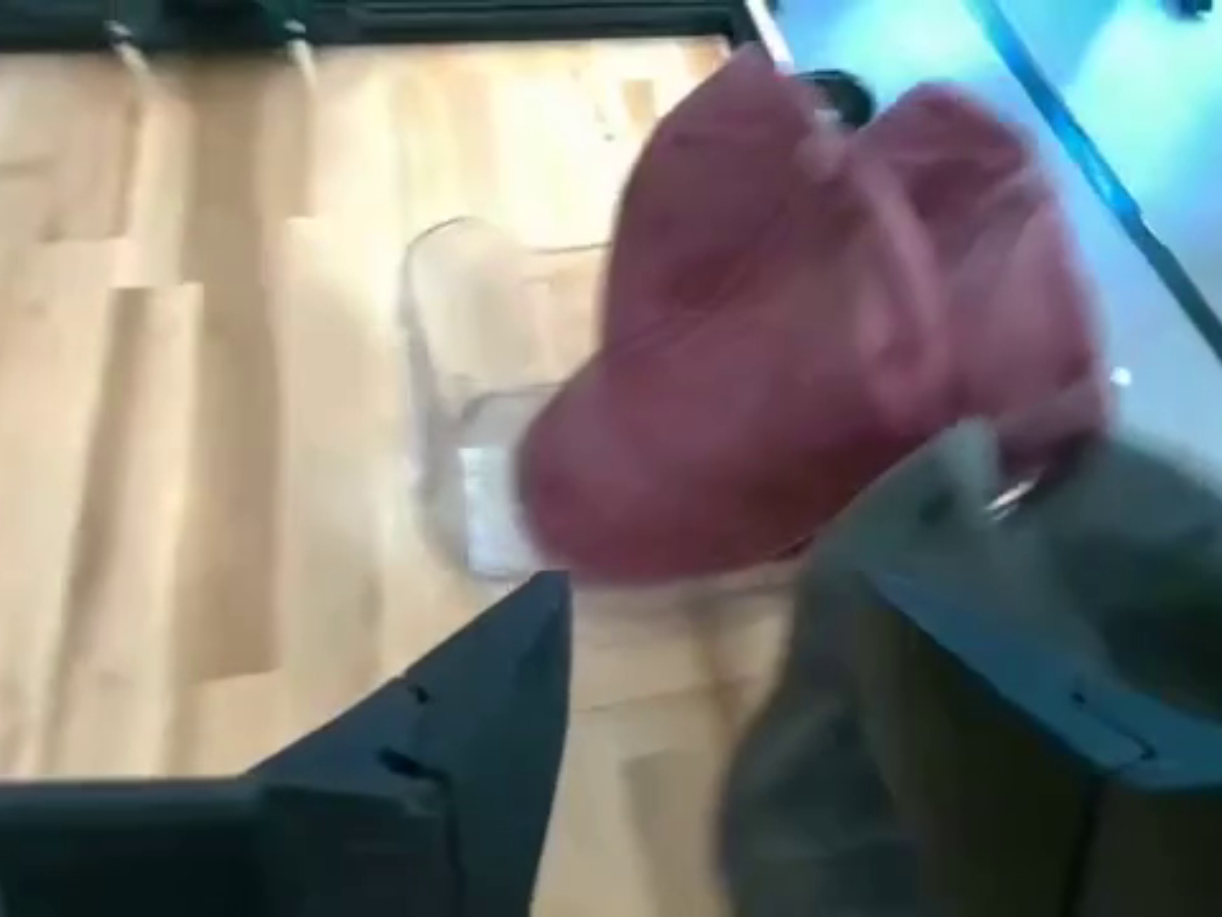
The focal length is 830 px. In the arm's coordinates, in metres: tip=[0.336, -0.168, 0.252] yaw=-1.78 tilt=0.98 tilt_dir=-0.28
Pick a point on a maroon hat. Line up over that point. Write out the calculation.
Maroon hat: pixel (849, 301)
Going straight down, the gripper lands at: (604, 891)
Error right in the image ≈ 0.068 m
Error up in the image ≈ 0.162 m
Image right, in the arm's axes = (cos(yaw), sin(yaw)) = (cos(-1.78), sin(-1.78)) = (-0.208, -0.978)
Image up, in the arm's axes = (-sin(yaw), cos(yaw)) = (0.978, -0.208)
Move = error right × image right + error up × image up = 0.068 × (-0.208, -0.978) + 0.162 × (0.978, -0.208) = (0.144, -0.100) m
New position = tip + move = (0.336, -0.168) + (0.144, -0.100) = (0.480, -0.268) m
Length of the move = √(0.144² + (-0.100)²) = 0.175 m
Lined up before the move (within 0.02 m)? 0.175 ≥ 0.02, so no
